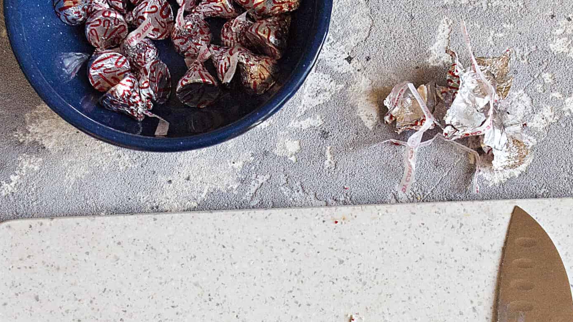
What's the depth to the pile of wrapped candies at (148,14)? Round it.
56 centimeters

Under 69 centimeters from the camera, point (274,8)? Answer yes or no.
Yes

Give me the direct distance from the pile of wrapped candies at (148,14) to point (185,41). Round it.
2 centimeters

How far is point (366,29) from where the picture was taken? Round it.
58 centimeters

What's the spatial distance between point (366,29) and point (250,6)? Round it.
6 centimeters

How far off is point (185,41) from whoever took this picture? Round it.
56 centimeters

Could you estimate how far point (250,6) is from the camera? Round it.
55 centimeters

